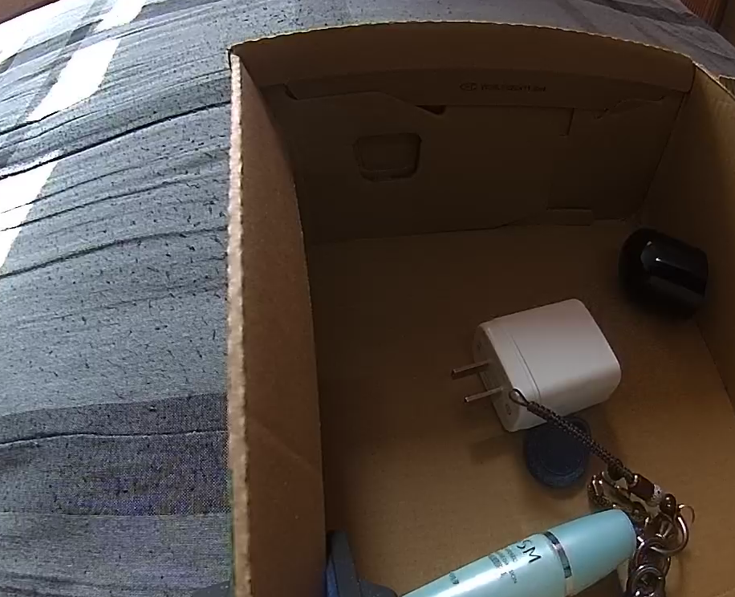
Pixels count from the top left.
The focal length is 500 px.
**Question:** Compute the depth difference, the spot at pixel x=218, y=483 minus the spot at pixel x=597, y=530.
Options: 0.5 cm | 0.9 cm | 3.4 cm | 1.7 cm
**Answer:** 3.4 cm

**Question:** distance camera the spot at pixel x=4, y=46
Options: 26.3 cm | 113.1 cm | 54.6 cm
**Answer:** 54.6 cm

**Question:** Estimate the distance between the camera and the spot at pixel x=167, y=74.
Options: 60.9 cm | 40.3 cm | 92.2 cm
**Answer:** 40.3 cm

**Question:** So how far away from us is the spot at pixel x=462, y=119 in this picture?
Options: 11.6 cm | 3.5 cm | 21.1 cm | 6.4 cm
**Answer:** 21.1 cm

